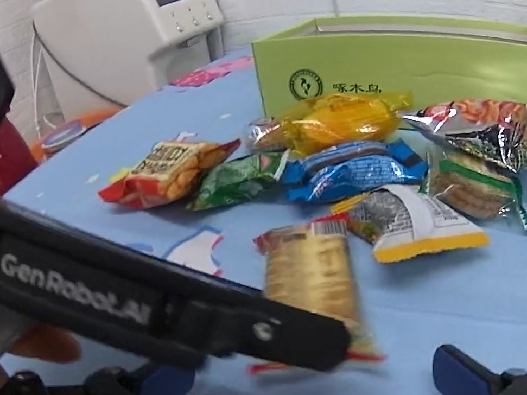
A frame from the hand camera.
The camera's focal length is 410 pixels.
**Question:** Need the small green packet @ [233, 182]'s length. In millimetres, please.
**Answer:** Roughly 64 millimeters.

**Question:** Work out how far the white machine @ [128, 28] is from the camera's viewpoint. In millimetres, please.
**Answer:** Roughly 696 millimeters.

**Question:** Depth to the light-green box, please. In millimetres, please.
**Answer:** Roughly 311 millimeters.

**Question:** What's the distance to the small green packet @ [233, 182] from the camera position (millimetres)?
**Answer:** Roughly 280 millimeters.

